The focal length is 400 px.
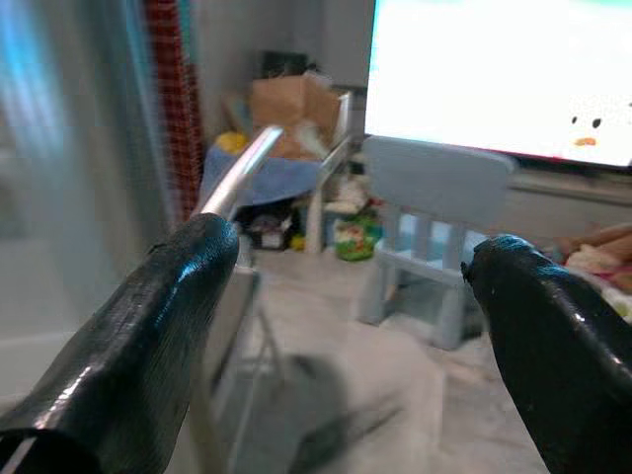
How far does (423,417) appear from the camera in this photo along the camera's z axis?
0.980 meters

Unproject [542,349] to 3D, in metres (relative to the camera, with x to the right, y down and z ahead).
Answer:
(0.042, 0.022, 0.073)

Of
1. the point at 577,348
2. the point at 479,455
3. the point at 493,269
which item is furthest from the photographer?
the point at 479,455

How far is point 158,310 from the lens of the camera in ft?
0.213

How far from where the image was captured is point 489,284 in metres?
0.094

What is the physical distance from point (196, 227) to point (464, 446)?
1029mm

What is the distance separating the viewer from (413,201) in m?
1.026

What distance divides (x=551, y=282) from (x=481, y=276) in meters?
0.024

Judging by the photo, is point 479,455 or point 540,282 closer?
point 540,282

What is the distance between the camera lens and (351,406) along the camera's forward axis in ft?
3.318

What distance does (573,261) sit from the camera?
115.8 centimetres

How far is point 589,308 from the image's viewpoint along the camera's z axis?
6.8cm

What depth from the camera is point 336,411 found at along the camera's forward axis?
998 mm

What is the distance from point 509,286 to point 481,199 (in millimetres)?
919

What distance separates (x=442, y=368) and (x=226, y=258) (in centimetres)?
114.3

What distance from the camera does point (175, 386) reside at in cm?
6.8

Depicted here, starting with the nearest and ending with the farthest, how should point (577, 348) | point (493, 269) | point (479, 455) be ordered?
point (577, 348) < point (493, 269) < point (479, 455)

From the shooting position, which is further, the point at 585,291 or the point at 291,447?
the point at 291,447

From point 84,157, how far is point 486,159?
0.814m

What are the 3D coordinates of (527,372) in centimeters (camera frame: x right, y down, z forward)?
(4.1, 2.8, 7.7)

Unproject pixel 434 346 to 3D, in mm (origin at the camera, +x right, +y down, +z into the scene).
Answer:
(357, 346, 1187)

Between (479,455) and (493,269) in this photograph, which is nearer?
(493,269)
